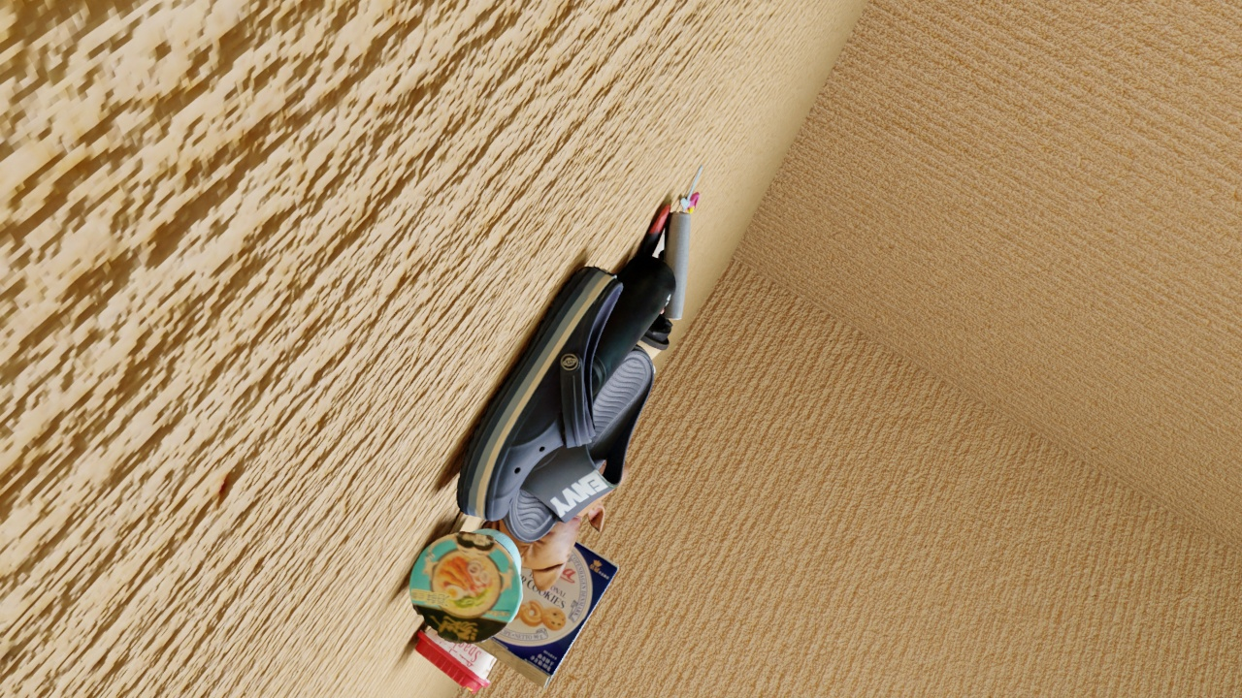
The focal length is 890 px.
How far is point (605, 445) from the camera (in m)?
0.987
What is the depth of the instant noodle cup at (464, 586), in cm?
92.7
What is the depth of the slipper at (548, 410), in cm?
80.9
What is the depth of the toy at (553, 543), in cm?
114.2
